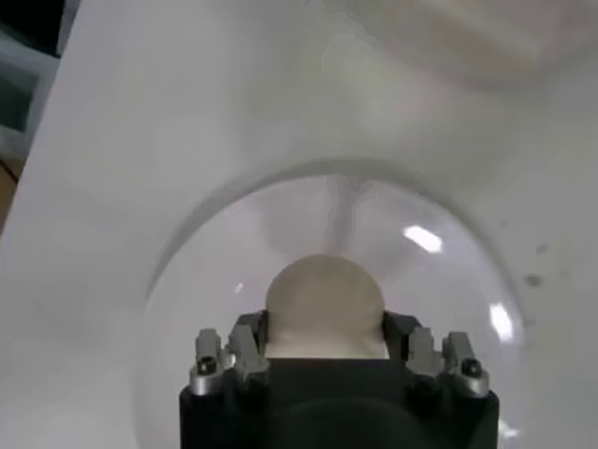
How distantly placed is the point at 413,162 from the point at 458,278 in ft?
0.353

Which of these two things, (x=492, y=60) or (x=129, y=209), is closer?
(x=129, y=209)

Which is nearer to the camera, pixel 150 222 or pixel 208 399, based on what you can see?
pixel 208 399

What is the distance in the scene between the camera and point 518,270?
35.6 centimetres

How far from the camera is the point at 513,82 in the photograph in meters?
0.364

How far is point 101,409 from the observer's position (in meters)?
0.320

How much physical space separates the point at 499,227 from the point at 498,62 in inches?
5.99

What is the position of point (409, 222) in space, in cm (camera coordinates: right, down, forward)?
(9.2, -0.1, 33.0)

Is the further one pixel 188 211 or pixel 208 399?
pixel 188 211

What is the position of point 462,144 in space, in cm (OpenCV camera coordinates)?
(14.8, -7.2, 35.7)

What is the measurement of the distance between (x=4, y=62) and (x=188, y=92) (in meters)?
0.696

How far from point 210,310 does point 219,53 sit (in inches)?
8.51

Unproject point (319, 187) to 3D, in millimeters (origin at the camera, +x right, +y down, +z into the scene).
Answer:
(17, -30, 320)

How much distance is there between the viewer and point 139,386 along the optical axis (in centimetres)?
31.6

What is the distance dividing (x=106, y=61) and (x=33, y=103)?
610mm

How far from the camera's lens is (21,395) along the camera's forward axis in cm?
31.6

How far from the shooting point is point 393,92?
35.4 cm

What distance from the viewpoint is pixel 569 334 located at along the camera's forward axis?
0.358 metres

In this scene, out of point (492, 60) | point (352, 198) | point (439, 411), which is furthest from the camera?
point (492, 60)

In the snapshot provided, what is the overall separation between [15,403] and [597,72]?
0.585 m

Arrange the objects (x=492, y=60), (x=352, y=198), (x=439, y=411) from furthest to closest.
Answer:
(x=492, y=60) → (x=352, y=198) → (x=439, y=411)

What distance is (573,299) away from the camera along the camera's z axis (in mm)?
360

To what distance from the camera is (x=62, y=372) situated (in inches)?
12.57
